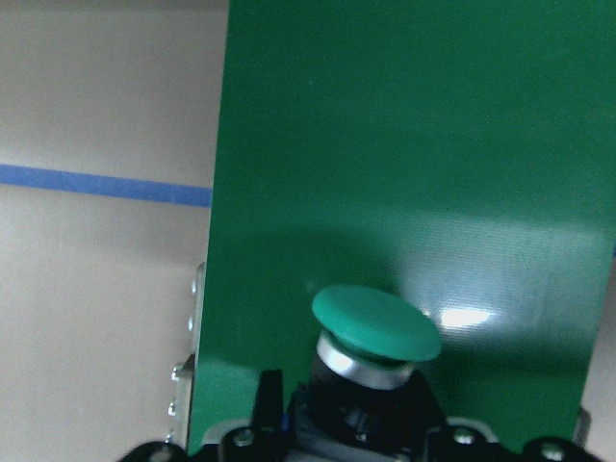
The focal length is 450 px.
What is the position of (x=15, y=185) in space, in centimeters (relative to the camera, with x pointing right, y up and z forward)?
(-15.3, 2.3, 22.9)

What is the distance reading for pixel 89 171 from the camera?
229 millimetres

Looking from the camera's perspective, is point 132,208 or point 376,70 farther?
point 132,208

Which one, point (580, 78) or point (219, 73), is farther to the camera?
point (219, 73)

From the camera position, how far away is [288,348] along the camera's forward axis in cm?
16.7

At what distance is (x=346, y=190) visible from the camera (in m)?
0.159

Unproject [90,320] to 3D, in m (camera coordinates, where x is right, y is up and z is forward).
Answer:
(-0.119, -0.048, 0.239)

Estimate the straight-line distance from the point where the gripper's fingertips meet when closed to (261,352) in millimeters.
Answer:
34

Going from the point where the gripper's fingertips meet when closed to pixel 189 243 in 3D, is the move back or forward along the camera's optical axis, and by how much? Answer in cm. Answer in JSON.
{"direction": "forward", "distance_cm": 7.4}

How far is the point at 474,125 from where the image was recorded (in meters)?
0.156

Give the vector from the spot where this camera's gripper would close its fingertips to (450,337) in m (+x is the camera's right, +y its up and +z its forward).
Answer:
(0.040, 0.018, 0.007)

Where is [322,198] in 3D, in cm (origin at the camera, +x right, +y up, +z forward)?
(0.4, 1.1, 15.9)

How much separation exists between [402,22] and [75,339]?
0.224m

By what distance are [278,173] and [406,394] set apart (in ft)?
0.277

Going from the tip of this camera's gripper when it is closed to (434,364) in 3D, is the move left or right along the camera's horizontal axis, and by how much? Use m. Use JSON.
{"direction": "right", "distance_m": 0.034}

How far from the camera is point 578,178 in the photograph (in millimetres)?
159

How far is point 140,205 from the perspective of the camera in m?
0.231

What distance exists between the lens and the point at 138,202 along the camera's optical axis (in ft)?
0.758

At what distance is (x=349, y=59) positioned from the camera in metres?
0.153

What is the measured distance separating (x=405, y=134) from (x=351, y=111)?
0.021m

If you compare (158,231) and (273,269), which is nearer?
(273,269)

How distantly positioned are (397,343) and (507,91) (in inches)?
3.73

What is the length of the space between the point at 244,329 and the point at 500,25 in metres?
0.140

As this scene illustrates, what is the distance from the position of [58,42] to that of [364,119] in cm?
16.7

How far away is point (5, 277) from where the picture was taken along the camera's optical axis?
0.771ft
